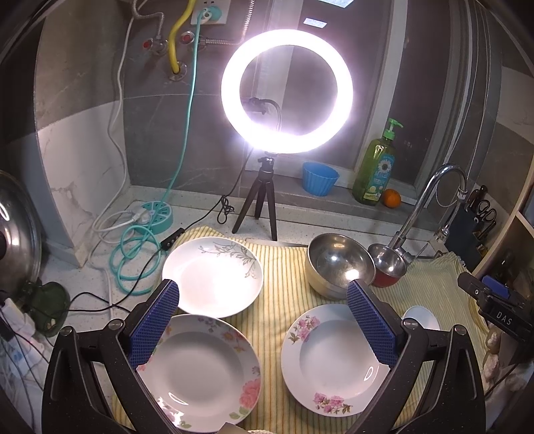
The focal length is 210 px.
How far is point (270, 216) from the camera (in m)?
0.494
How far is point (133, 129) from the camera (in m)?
0.449
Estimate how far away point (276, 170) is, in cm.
65.2
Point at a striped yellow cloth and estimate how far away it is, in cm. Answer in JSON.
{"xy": [429, 283], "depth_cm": 42.3}
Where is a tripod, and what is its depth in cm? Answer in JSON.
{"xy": [262, 186], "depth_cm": 46.4}
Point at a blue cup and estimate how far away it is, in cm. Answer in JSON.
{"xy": [319, 178], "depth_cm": 54.1}
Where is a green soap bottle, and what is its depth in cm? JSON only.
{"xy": [377, 165], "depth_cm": 51.7}
